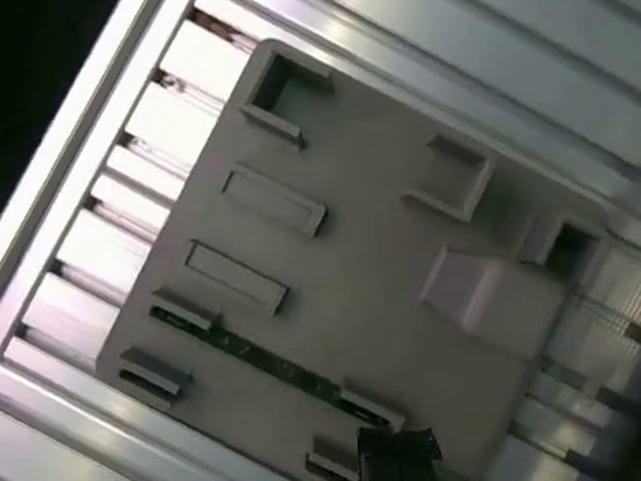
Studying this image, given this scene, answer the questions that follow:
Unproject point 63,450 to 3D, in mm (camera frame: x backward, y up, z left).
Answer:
(-371, -115, 141)

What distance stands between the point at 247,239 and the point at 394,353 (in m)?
0.100

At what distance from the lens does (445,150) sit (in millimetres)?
341

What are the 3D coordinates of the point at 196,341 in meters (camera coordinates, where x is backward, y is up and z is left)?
(-0.357, -0.054, 0.066)

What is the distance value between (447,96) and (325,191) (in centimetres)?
8.7

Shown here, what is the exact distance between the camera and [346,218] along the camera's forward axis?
1.159 feet

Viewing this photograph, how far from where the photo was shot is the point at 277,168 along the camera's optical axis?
35.3 centimetres

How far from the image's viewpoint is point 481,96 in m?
0.357

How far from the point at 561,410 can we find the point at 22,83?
1.135 m

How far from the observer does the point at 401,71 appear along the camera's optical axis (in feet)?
1.175

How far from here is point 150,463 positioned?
0.370 m

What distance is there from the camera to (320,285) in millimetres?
355

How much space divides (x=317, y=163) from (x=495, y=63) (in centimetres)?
11.5

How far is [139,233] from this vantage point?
1.203ft

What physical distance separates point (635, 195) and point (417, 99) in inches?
5.28

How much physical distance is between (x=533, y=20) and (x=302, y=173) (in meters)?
0.156

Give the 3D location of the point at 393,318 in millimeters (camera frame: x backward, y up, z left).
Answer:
(-355, -42, -40)

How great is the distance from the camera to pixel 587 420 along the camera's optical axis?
0.361 m
